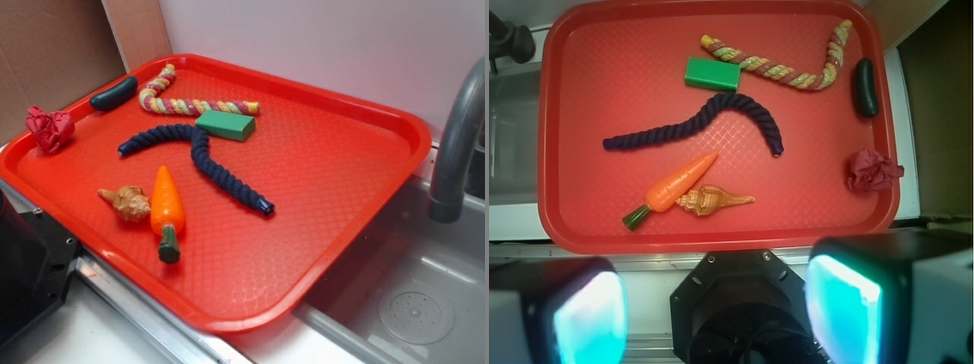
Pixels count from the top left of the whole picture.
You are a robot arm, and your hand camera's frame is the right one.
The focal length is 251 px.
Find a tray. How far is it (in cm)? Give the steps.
Pixel: (565, 151)
Edges: (540, 126), (891, 126)
Size in the image = 891 - 540 = 351 px
Real size ~ 40.9 cm
Distance from the camera = focal length * real size / size in the image = 251 * 40.9 / 351 = 29.2 cm
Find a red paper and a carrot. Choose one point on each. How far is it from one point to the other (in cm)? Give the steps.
Red paper: pixel (871, 170), depth ~ 26.0 cm
Carrot: pixel (670, 190), depth ~ 26.5 cm
Gap across the image ~ 21.5 cm
Depth gap = 26.5 - 26.0 = 0.5 cm
Total distance = sqrt(gap across the image**2 + depth gap**2) = sqrt(21.5**2 + 0.5**2) = 21.5 cm
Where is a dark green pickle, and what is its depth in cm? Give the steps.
Pixel: (866, 87)
Edges: (854, 89), (874, 87)
Size in the image = sqrt((874 - 854)**2 + (89 - 87)**2) = 20 px
Real size ~ 2.3 cm
Distance from the camera = focal length * real size / size in the image = 251 * 2.3 / 20 = 28.9 cm
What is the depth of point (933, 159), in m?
0.271
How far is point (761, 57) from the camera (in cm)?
29.9
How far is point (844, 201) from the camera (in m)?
0.290
